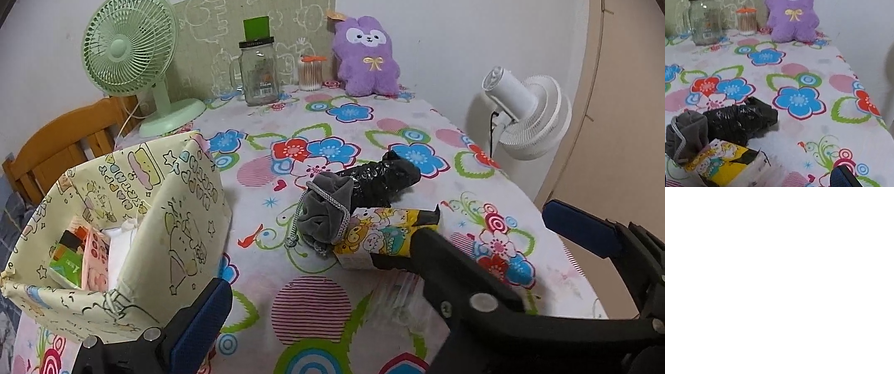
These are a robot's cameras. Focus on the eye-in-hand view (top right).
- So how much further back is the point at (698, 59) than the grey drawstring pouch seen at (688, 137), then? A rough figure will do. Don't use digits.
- two hundred eighty millimetres
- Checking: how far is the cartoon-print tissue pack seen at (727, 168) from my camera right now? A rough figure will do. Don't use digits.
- one hundred sixty-four millimetres
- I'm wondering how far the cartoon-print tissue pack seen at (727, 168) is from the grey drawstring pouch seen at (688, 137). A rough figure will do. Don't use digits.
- fifty-two millimetres
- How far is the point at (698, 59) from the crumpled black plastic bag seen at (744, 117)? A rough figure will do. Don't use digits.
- two hundred ninety-six millimetres
